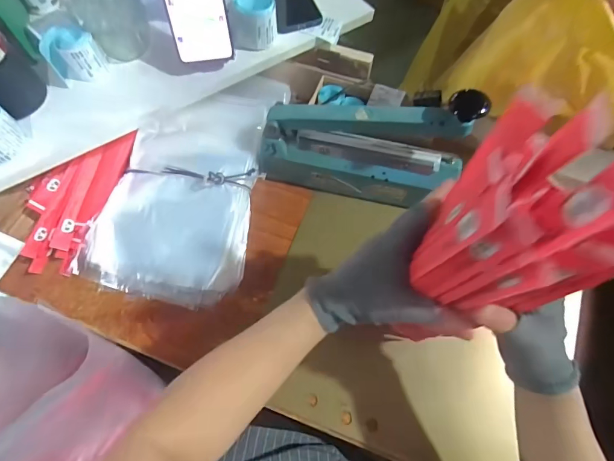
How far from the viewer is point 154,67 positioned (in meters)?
0.52

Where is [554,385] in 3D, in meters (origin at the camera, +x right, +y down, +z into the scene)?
(0.201, 0.126, 0.276)

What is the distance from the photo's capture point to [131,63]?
0.51 m

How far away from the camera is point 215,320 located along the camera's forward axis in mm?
485

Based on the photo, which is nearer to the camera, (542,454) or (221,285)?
(542,454)

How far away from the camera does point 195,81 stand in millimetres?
509

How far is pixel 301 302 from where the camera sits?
31.0cm

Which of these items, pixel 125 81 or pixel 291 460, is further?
pixel 125 81

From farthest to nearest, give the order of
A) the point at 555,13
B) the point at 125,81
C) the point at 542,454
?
the point at 125,81 → the point at 555,13 → the point at 542,454

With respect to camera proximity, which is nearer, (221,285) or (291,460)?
(291,460)

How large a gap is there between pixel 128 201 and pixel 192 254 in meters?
0.12

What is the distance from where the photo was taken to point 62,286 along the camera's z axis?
0.49m

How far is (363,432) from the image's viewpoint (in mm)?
426

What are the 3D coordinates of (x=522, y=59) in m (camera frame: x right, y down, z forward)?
(0.284, -0.226, 0.448)

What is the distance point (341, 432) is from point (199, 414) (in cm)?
22.3

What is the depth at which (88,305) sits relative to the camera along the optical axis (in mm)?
490

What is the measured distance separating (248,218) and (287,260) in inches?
3.44

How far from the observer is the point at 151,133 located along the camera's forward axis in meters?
0.52

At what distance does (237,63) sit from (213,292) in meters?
0.35

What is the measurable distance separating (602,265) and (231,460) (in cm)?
44.4

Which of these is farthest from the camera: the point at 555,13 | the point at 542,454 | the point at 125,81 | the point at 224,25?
the point at 125,81

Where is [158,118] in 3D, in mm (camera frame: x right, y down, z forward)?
(-222, -168, 510)

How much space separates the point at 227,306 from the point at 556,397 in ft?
1.26
